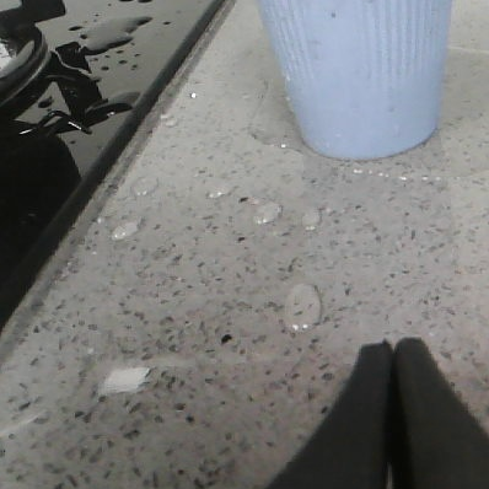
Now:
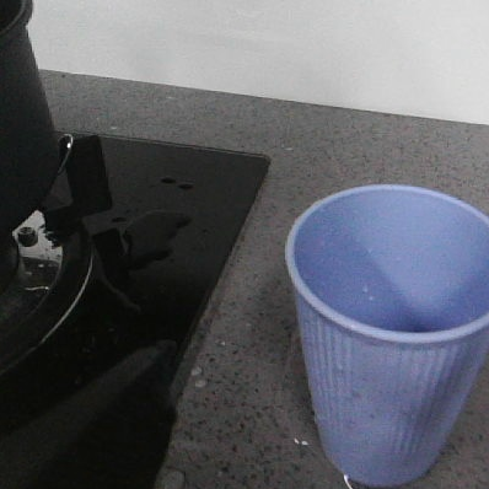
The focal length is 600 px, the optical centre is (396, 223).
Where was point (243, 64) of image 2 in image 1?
out of view
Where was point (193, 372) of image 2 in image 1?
[163, 116]
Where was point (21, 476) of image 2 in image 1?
on the gripper
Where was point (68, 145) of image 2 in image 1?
out of view
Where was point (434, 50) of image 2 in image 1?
out of view
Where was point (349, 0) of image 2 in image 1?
out of view
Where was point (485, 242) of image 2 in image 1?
out of view
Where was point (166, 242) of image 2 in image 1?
[126, 36]
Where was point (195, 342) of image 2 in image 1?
[164, 97]
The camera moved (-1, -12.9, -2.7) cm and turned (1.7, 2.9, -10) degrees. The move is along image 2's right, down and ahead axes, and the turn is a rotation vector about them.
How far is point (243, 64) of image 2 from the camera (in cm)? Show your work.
In image 1: out of view, so can't triangulate
Depth by eye ≈ 50.4 cm
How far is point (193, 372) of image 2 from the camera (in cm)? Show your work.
In image 1: (163, 116)
Lens distortion: small
With the camera's turn undone = (163, 116) rotated by (-1.7, -2.9, 10) degrees = (150, 90)
Parallax in y = 90 - 372 = -282 px
Pixels from centre = 90 - 223 = -133 px
Depth = (focal length · move down - pixels from centre · move ahead) / parallax = (600 · (-12.9) - (-133) · (-2.7)) / (-282) = (-7740 - 359.1) / (-282) = -8099.1 / (-282) = 28.7 cm
